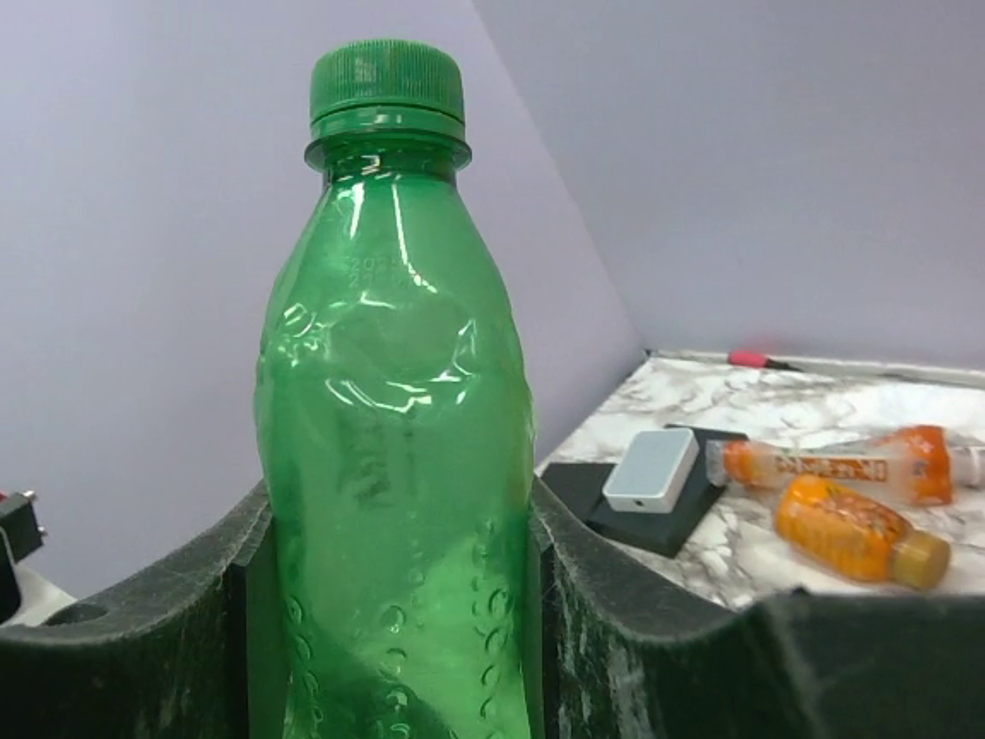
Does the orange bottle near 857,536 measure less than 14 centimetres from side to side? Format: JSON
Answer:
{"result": true}
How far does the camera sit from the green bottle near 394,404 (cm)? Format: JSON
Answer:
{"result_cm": 10.8}
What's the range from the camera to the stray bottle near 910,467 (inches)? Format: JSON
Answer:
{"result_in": 21.0}
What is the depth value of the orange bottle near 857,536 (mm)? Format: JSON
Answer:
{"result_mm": 501}
